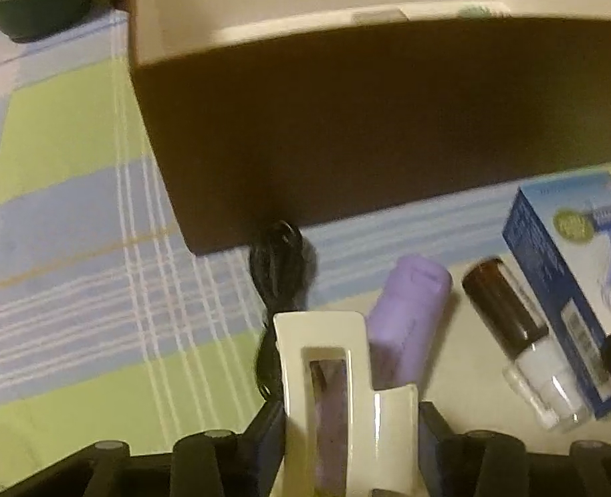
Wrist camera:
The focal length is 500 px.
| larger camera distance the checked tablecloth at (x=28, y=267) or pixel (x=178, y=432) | The checked tablecloth at (x=28, y=267). |
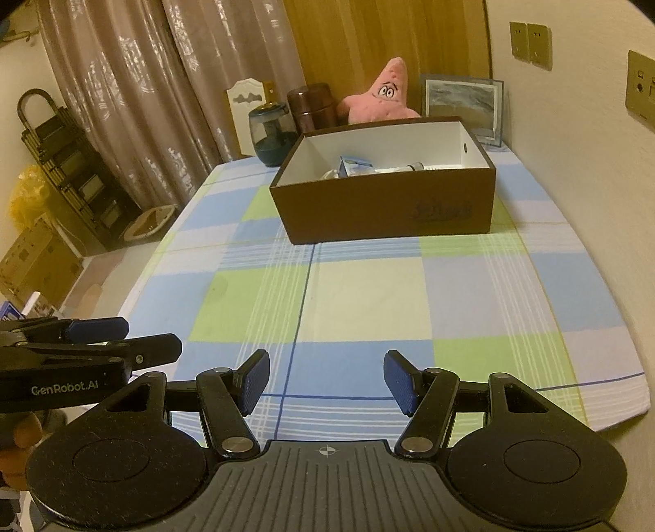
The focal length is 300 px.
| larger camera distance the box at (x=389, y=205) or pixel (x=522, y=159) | Pixel (x=522, y=159). |
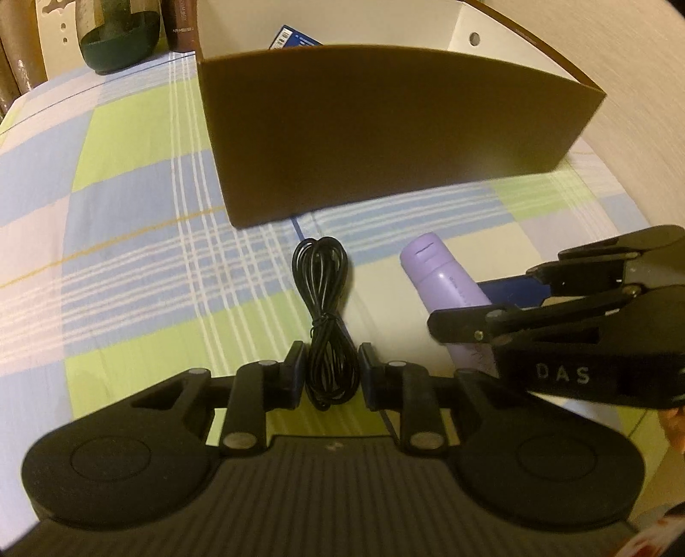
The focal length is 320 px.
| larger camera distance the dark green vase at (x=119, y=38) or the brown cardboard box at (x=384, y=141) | The dark green vase. |
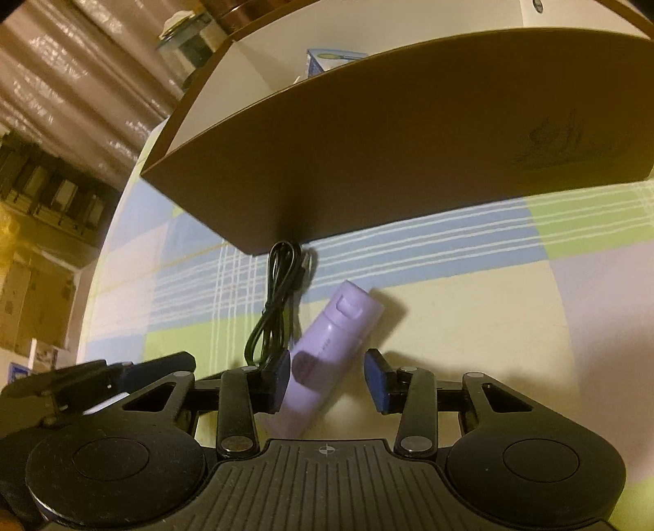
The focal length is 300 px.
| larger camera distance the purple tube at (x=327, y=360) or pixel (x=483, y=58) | The purple tube at (x=327, y=360). |
